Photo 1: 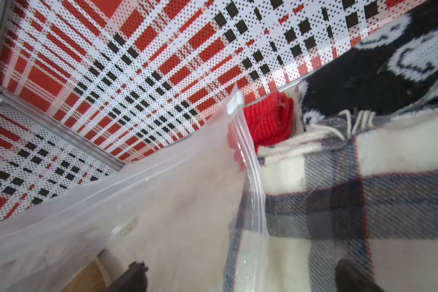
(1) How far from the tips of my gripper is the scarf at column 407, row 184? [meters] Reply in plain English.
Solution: Distance from the fingertips to the scarf at column 407, row 184: 0.142m.
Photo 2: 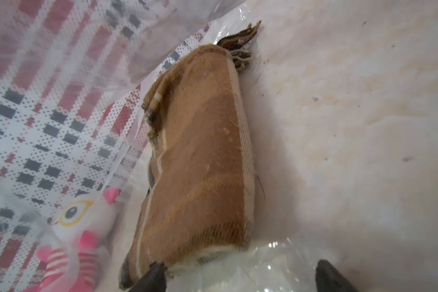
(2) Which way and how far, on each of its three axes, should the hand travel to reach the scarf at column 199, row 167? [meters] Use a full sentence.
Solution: Getting the fingertips onto the scarf at column 199, row 167 requires moving 0.029m to the left, 0.026m up and 0.065m forward.
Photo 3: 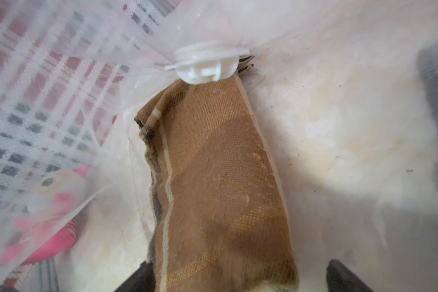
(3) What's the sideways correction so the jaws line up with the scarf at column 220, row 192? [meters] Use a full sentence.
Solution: Lining my fingers up with the scarf at column 220, row 192 takes a sideways move of 0.015m to the left.
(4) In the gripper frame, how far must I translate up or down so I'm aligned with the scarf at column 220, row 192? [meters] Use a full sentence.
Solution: In the gripper frame, the vertical correction needed to align with the scarf at column 220, row 192 is 0.001m up.
